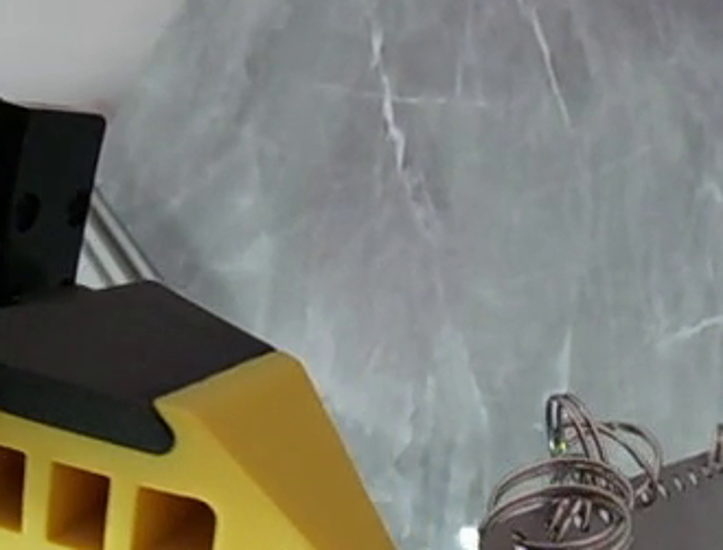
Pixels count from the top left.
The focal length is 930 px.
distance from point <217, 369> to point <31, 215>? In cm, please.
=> About 5.3 cm
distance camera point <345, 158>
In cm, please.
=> About 55.4 cm
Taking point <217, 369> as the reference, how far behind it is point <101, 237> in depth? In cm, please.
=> About 57.1 cm
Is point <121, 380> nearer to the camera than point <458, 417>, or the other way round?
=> Point <121, 380>
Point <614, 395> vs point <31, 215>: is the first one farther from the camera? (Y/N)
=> Y
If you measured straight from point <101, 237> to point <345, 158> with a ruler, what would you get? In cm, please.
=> About 23.6 cm
